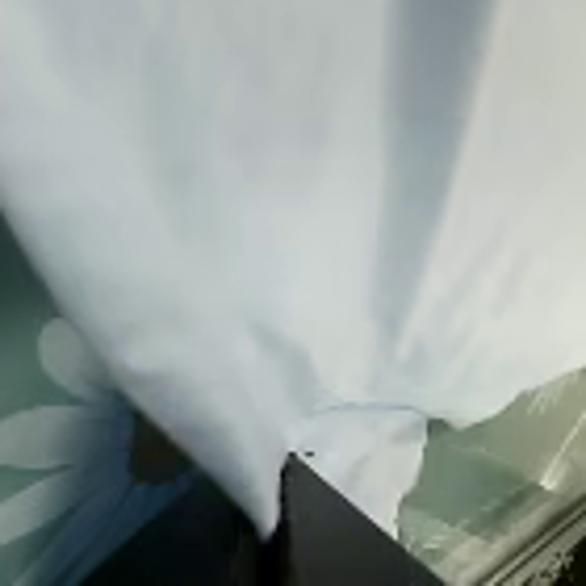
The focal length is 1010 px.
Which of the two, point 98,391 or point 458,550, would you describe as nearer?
point 98,391

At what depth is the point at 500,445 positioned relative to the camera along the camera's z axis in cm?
46.2

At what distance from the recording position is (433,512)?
428 mm

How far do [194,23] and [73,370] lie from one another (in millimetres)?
69

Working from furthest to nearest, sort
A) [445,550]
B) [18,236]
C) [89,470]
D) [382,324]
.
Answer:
[445,550] → [382,324] → [89,470] → [18,236]

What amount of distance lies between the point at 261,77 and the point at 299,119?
2.0 centimetres

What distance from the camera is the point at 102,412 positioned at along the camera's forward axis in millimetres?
205

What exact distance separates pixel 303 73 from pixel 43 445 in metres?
0.092

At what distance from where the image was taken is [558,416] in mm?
528

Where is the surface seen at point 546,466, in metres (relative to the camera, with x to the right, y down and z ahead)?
(0.140, 0.096, 0.556)

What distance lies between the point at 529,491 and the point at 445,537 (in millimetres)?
110

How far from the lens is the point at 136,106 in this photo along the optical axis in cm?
17.6

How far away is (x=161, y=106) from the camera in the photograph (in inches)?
7.13

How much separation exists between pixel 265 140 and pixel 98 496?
0.085 m

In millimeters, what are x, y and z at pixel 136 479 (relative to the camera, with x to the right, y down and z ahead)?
(-36, 42, 227)

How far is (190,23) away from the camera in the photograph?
0.178 metres

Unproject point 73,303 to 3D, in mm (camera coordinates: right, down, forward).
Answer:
(-40, 2, 183)

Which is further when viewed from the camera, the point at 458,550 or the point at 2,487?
the point at 458,550

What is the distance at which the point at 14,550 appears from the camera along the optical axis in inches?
7.94

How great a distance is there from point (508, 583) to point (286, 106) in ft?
1.548

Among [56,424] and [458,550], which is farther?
[458,550]

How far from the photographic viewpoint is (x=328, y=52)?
8.44 inches

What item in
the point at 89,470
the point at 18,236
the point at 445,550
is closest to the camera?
the point at 18,236
